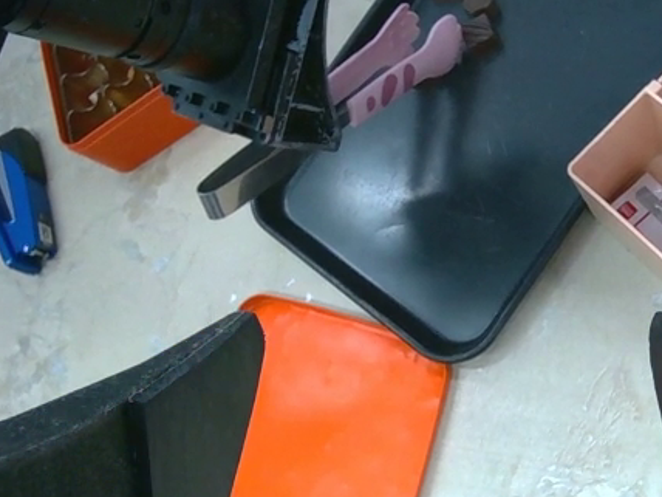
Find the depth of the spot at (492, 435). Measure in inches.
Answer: Approximately 16.8in.
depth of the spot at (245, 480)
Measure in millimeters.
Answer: Approximately 515mm.
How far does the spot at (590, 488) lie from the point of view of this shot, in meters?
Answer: Approximately 0.387m.
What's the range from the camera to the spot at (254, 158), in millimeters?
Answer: Approximately 407mm.
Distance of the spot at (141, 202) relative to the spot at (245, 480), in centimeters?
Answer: Approximately 27.3cm.
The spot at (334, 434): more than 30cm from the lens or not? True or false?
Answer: True.
